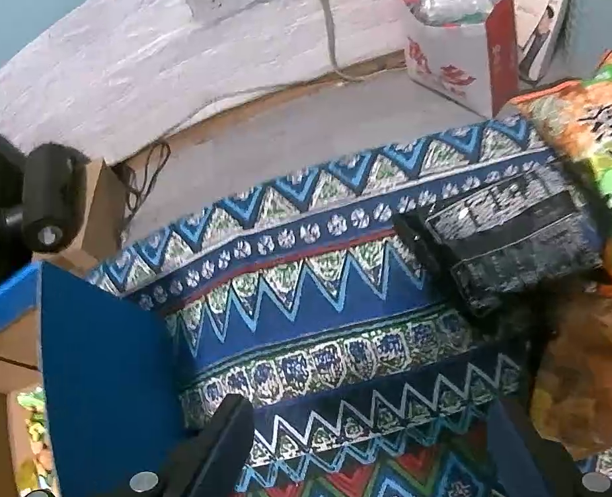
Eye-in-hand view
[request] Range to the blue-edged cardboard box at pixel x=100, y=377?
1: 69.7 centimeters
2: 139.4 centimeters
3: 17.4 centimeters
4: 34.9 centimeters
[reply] 3
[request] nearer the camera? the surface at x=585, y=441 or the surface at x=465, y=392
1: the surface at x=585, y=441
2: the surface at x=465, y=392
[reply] 1
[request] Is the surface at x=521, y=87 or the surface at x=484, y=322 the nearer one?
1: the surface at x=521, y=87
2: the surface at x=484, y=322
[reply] 2
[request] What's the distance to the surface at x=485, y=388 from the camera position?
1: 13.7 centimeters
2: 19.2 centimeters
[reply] 2
